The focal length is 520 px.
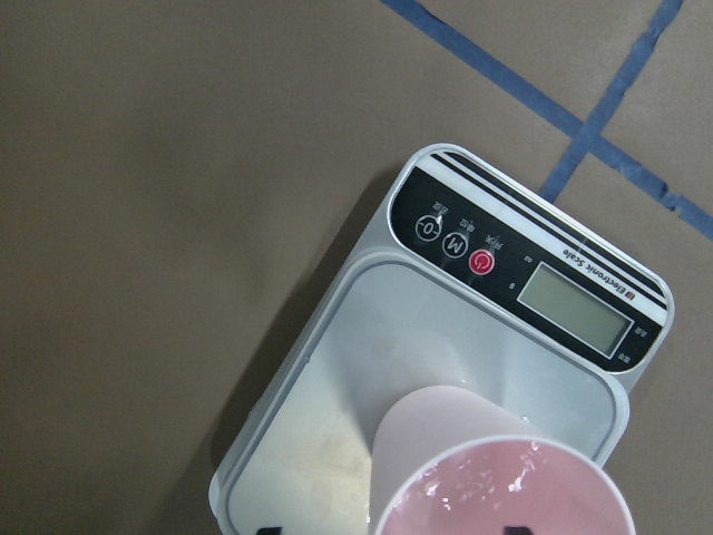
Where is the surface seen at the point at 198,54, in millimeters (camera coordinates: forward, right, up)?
(239, -73, 100)

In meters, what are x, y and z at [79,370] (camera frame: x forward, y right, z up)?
(0.247, -0.132, -0.048)

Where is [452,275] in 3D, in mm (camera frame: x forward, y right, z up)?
(234, 43, -2)

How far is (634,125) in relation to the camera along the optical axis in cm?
25.5

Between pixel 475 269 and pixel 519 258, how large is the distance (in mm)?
21

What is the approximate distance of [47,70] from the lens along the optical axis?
0.771ft

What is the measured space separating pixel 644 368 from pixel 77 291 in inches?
10.61

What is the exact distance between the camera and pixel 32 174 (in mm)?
239

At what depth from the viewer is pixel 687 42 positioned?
0.829 ft

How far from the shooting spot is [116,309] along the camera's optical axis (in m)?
0.245

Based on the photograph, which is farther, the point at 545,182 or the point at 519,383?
the point at 545,182

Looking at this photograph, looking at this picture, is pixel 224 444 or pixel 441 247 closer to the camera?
pixel 441 247

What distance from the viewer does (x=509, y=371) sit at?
0.228 meters

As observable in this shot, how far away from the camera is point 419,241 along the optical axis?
23.3cm

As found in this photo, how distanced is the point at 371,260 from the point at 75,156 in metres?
0.146

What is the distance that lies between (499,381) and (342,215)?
10.5cm

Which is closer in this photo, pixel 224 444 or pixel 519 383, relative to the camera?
pixel 519 383

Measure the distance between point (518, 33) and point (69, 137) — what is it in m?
0.216

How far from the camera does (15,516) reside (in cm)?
25.0

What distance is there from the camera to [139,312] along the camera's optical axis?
0.808 feet
